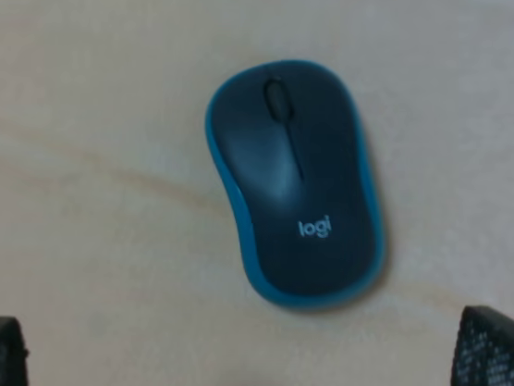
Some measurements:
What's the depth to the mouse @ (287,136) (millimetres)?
The mouse @ (287,136) lies at roughly 195 millimetres from the camera.
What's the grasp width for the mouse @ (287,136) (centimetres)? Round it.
From the image, the width of the mouse @ (287,136) is estimated at 5 centimetres.
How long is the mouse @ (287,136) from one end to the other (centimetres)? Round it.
The span of the mouse @ (287,136) along its longest direction is 9 centimetres.
